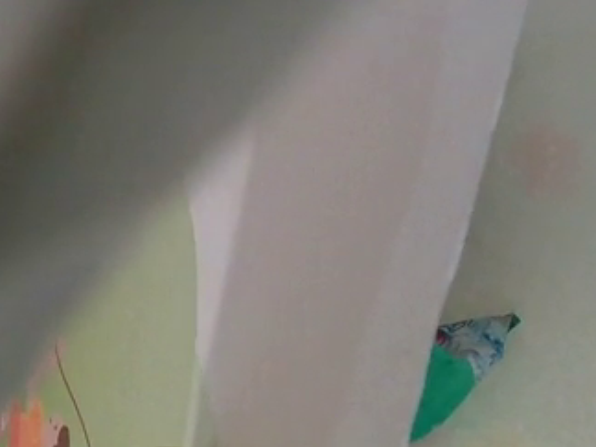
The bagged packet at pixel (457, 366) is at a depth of 244 mm.
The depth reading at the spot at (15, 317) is 270 mm.
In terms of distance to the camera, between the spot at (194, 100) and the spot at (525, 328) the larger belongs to the spot at (194, 100).
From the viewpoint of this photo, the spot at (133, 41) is 300 mm away.
